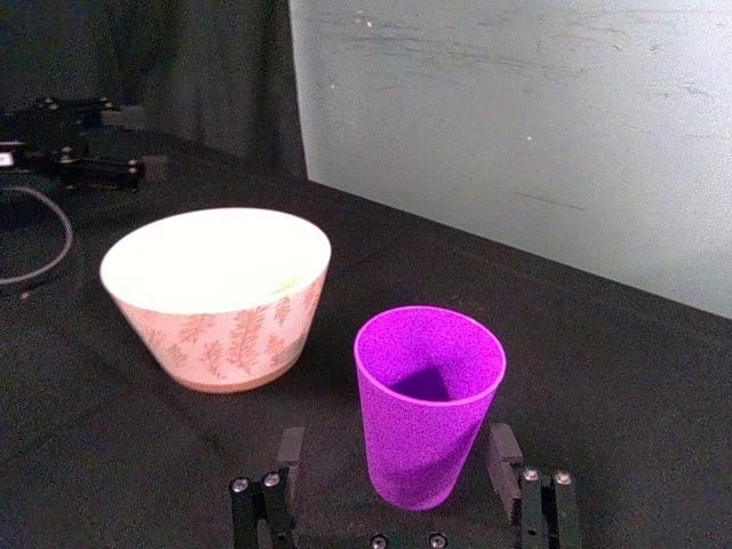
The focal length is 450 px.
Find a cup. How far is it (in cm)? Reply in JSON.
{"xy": [430, 366], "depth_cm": 22.9}
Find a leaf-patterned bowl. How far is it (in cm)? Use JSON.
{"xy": [217, 288], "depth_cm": 33.9}
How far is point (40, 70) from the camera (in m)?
0.728
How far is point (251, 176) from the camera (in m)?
0.624
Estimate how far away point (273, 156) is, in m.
0.913
